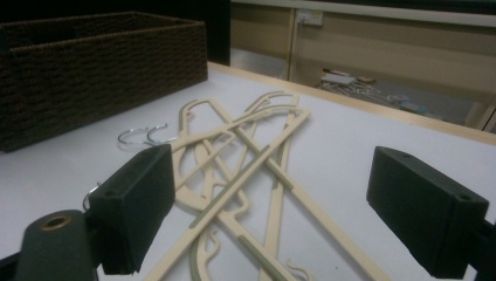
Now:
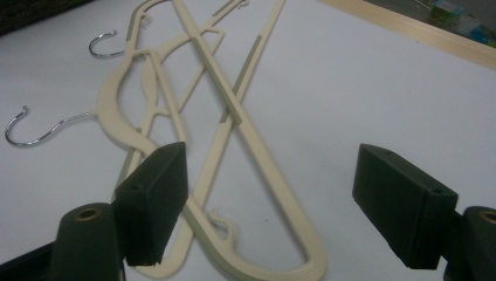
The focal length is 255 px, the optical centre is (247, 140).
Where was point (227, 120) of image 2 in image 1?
[278, 186]
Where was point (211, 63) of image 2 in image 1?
[252, 143]
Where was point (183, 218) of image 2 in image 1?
[261, 269]
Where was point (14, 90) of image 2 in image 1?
[88, 170]
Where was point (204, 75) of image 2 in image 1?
[248, 153]
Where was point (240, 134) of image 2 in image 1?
[293, 196]
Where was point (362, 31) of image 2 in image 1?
[365, 118]
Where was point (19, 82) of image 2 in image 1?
[91, 164]
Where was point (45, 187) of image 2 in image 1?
hidden
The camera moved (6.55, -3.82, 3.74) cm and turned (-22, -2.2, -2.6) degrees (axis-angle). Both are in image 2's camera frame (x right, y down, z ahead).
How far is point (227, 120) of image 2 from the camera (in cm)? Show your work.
Match in image 1: (278, 186)
Lens distortion: small
Without the rotation = (278, 186) rotated by (22, 2.2, 2.6) degrees = (288, 88)
Parallax in x = 288 - 227 = 61 px
Pixels from centre = 288 - 247 = 41 px
Depth = (focal length * move right - pixels from centre * move ahead) / parallax = (255 * 6.55 - 41 * 3.74) / 61 = (1670.25 - 153.34) / 61 = 1516.91 / 61 = 24.9 cm
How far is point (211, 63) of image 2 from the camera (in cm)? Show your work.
Match in image 1: (252, 143)
Lens distortion: small
Without the rotation = (252, 143) rotated by (22, 2.2, 2.6) degrees = (265, 41)
Parallax in x = 265 - 211 = 54 px
Pixels from centre = 265 - 247 = 18 px
Depth = (focal length * move right - pixels from centre * move ahead) / parallax = (255 * 6.55 - 18 * 3.74) / 54 = (1670.25 - 67.32) / 54 = 1602.93 / 54 = 29.7 cm
